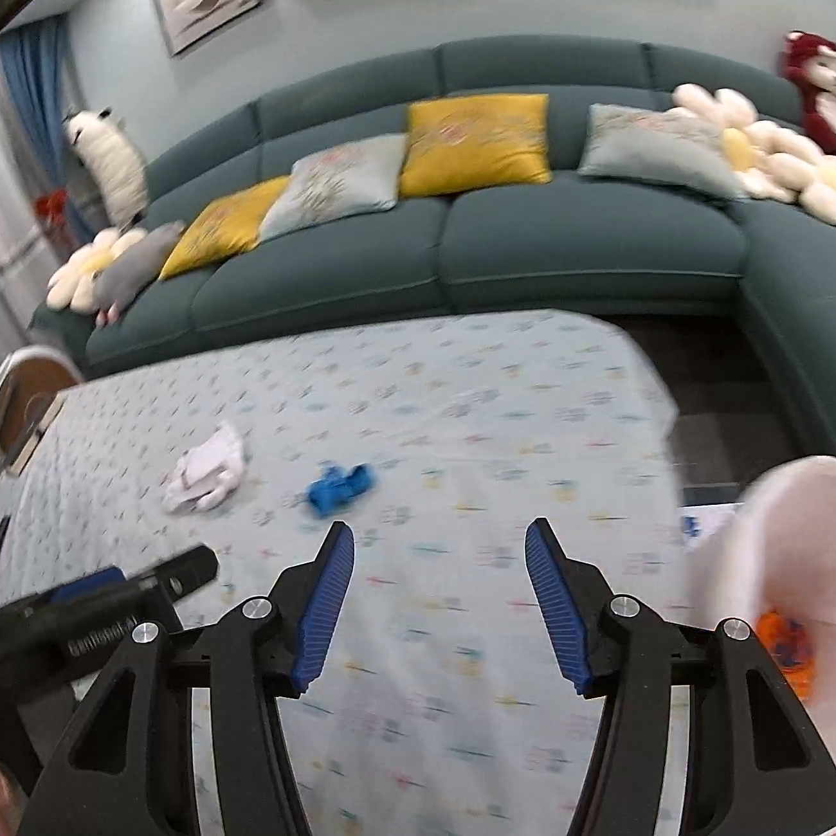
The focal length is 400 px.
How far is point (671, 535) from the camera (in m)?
0.227
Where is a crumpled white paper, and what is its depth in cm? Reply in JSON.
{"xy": [206, 473], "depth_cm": 32.0}
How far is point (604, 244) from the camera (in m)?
0.684
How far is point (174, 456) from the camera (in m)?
0.387
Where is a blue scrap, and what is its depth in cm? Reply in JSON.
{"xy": [339, 489], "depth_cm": 29.1}
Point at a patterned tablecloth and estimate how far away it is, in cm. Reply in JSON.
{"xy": [501, 399], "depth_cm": 34.1}
